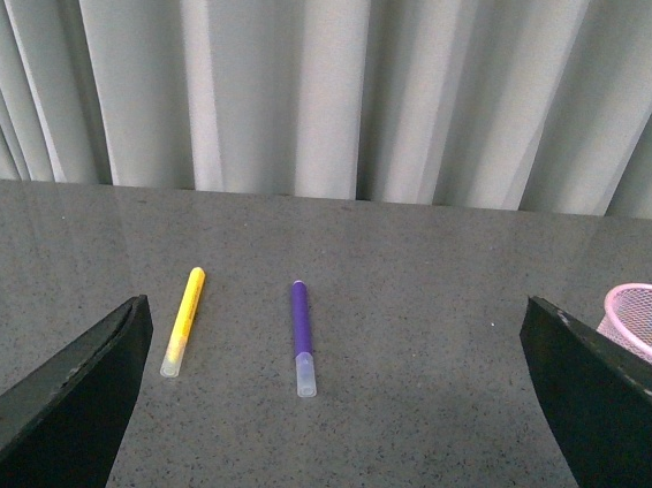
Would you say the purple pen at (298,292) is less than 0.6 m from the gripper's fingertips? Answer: Yes
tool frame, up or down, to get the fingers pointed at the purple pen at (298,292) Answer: Down
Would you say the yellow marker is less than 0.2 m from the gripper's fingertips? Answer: No
